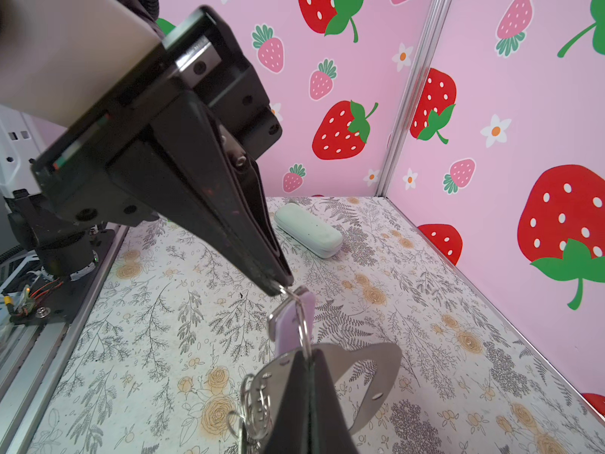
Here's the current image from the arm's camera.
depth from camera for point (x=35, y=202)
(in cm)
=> 33.9
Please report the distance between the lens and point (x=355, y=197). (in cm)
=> 82.7
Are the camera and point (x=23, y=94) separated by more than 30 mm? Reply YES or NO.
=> YES.
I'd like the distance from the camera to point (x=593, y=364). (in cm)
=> 39.5
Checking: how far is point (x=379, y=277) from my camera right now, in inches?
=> 21.1
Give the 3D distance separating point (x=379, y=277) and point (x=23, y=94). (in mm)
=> 539
